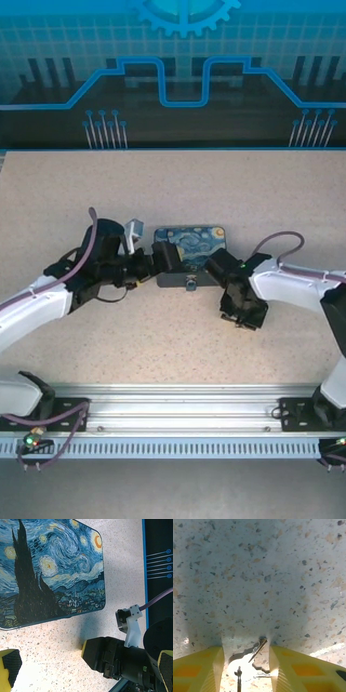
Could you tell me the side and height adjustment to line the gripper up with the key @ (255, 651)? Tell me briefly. Translate 0.006 m to the right and 0.002 m up.
